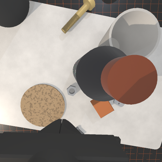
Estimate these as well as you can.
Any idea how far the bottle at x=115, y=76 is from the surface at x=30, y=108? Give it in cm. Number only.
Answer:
20.9
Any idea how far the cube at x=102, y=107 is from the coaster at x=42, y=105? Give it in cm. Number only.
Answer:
12.5
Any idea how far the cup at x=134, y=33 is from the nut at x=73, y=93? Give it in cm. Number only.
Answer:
15.0
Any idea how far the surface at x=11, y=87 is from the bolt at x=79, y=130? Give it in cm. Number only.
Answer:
17.7
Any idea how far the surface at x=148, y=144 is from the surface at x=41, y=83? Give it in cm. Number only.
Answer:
28.7
